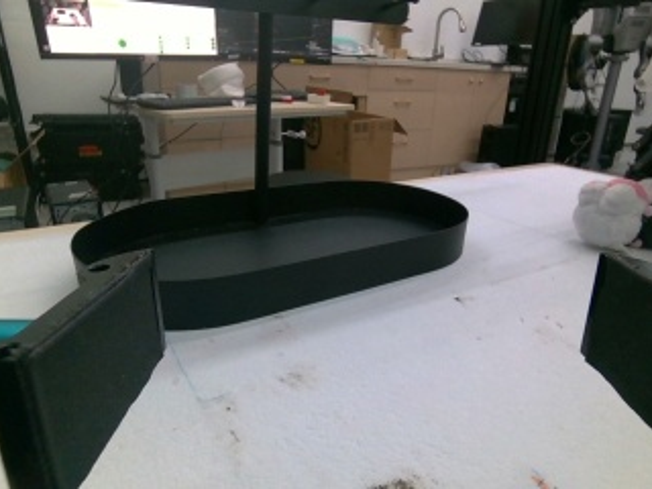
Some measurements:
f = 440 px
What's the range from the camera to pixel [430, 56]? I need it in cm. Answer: 314.5 centimetres
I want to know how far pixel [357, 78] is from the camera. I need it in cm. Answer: 262.8 centimetres
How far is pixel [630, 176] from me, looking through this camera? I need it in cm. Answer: 41.1 centimetres
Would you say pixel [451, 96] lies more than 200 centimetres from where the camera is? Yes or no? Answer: yes
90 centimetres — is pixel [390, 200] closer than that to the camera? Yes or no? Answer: yes
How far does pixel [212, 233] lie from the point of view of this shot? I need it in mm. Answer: 365 millimetres
